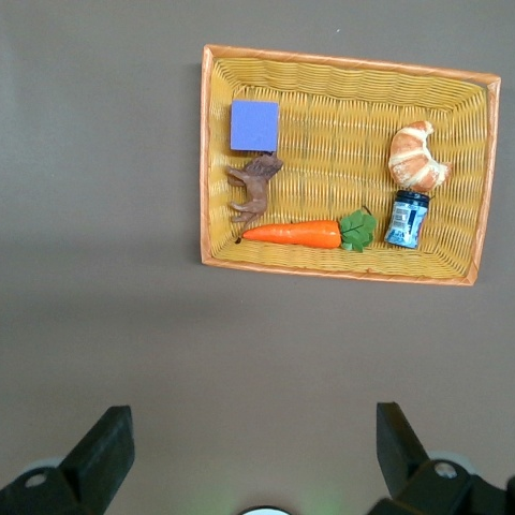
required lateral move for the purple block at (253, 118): Left
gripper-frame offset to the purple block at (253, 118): Left by 24 mm, then up by 196 mm, then forward by 395 mm
